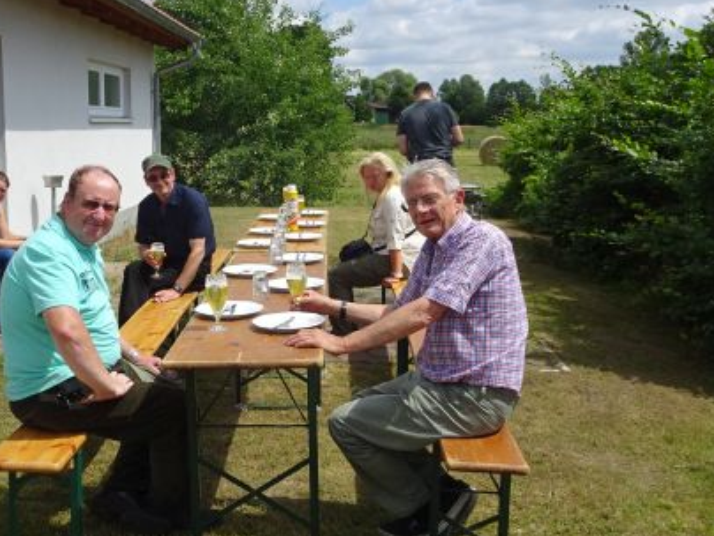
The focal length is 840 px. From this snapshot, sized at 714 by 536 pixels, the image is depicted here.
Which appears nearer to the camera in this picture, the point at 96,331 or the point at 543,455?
the point at 96,331

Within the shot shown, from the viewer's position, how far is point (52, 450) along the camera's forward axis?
2838mm

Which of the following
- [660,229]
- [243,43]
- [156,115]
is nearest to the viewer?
[660,229]

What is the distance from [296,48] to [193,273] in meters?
13.5

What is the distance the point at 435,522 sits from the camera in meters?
3.23

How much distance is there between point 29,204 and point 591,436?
18.5 feet

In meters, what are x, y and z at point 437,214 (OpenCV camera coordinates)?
(0.29, -0.20, 3.18)

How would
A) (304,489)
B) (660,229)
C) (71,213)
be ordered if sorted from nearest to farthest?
(71,213) < (304,489) < (660,229)

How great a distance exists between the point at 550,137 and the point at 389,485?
810 cm

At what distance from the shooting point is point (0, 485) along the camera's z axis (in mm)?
3610

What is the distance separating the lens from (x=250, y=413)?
4710mm

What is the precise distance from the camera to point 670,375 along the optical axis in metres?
5.80

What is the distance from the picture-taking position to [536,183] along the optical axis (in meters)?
11.1

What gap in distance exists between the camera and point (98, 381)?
2.86 meters

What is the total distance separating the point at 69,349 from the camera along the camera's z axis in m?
2.80

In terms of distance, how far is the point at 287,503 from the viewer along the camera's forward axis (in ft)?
11.9

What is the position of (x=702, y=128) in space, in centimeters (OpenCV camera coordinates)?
(246, -101, 632)

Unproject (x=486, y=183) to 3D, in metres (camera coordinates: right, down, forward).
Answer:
(3.13, -2.10, 20.95)

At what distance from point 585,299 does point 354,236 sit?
452 cm

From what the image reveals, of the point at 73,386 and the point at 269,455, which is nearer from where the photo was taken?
the point at 73,386

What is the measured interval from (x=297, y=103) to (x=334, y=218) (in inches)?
159

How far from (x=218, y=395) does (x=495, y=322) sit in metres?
1.81

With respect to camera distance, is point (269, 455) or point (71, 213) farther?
point (269, 455)
